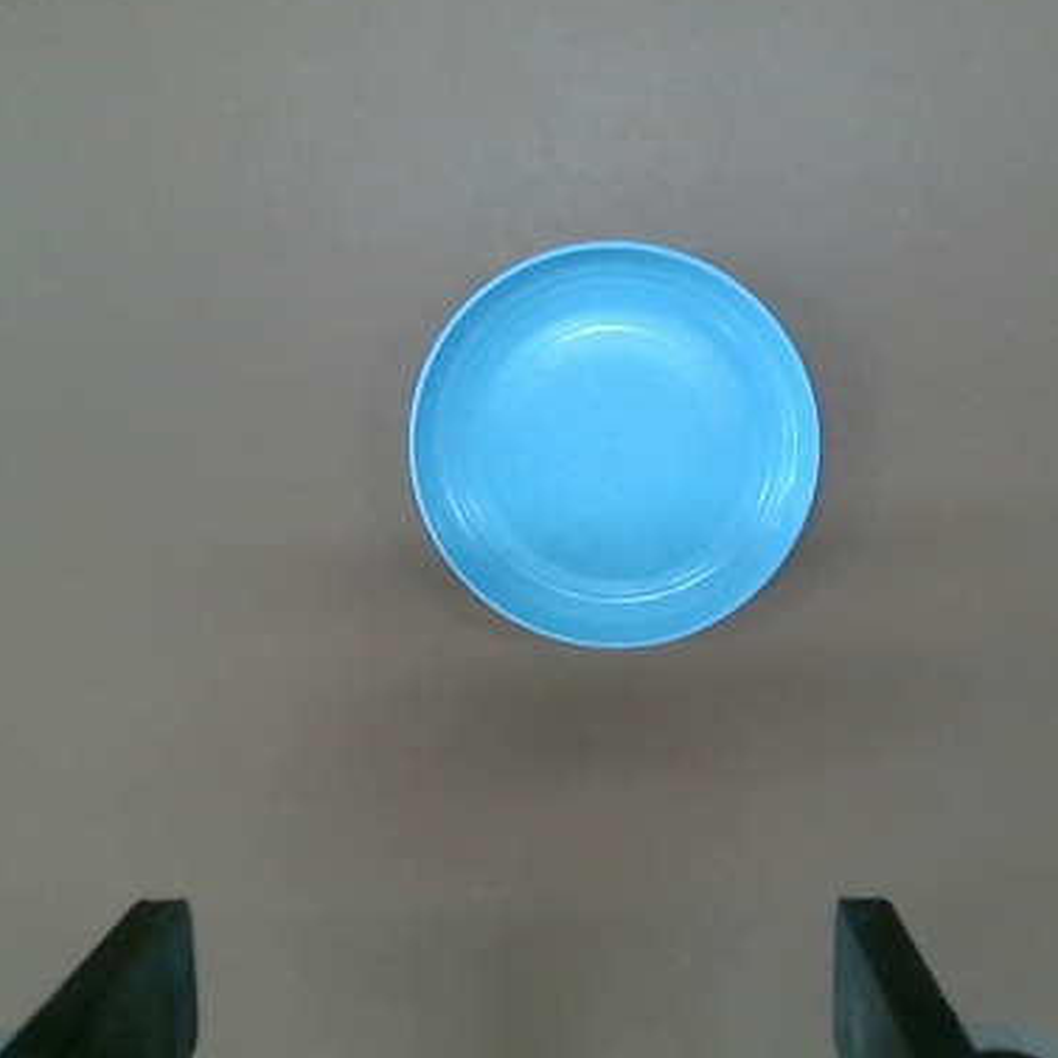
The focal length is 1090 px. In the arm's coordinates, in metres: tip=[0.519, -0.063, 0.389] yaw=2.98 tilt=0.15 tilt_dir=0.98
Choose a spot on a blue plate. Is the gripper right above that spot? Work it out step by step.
Blue plate: at (618, 444)
Going straight down, the gripper lands at: (616, 460)
Gap right in the image ~ 0.002 m
Gap up in the image ~ 0.008 m
Image right, in the arm's axes = (cos(yaw), sin(yaw)) = (cos(2.98), sin(2.98)) = (-0.987, 0.161)
Image up, in the arm's axes = (-sin(yaw), cos(yaw)) = (-0.161, -0.987)
Move = gap right * image right + gap up * image up = 0.002 * (-0.987, 0.161) + 0.008 * (-0.161, -0.987) = (-0.003, -0.008) m
Target = tip + move = (0.519, -0.063) + (-0.003, -0.008) = (0.516, -0.071) m
Length of the move = sqrt((-0.003)**2 + (-0.008)**2) = 0.009 m
Lined up (within 0.02 m)? 0.009 < 0.02, so yes
